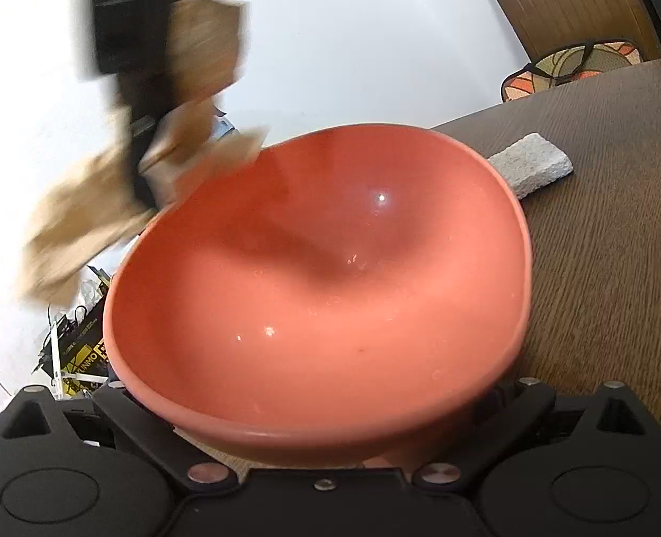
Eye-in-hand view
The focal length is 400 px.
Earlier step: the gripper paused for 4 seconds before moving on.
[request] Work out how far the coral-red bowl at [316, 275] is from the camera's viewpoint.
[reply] The depth is 18.0 centimeters.
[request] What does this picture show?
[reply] A wrist or gripper camera looks down at a bowl on a tabletop, with a blurred brown, paper-like item at the upper left and black gripper parts along the bottom.
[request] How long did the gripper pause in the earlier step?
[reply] 4 seconds
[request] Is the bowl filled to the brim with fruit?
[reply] No, it isn't.
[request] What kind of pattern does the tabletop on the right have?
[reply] It has a dark brown wood-grain pattern.
